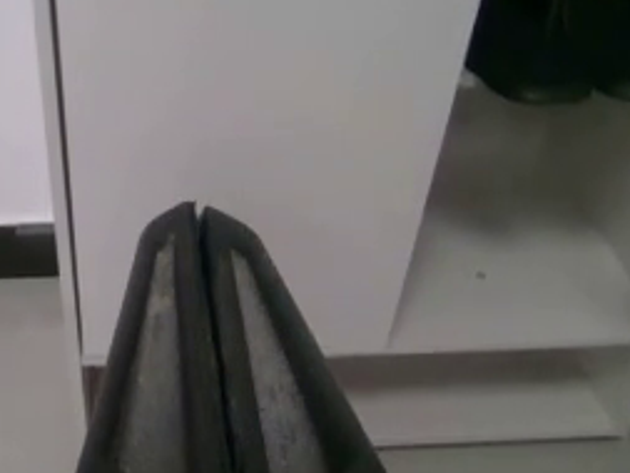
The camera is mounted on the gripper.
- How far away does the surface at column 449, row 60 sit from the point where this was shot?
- About 46 cm
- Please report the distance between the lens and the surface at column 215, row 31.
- About 41 cm
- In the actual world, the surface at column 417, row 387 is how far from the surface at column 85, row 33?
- About 43 cm
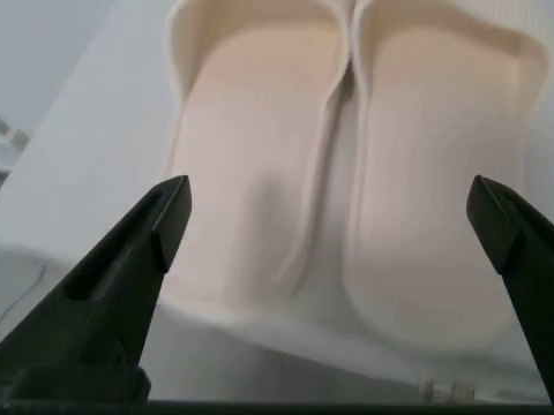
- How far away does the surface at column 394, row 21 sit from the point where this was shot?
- About 24 cm
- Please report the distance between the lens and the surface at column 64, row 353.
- About 7 cm
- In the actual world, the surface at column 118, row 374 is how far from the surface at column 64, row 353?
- About 1 cm
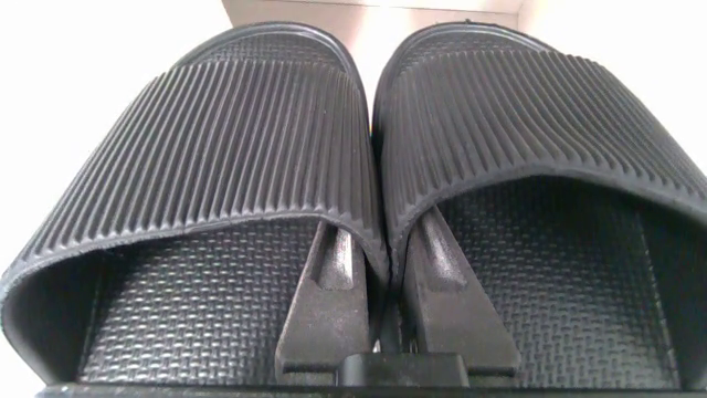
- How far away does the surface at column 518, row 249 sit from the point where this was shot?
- About 12 cm
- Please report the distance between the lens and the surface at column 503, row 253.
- About 11 cm
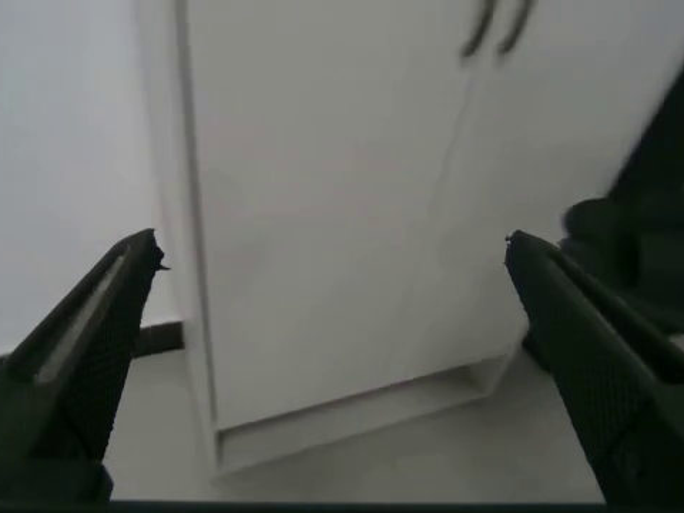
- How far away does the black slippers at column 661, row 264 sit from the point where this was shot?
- About 25 cm
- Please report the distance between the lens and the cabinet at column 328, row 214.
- About 38 cm
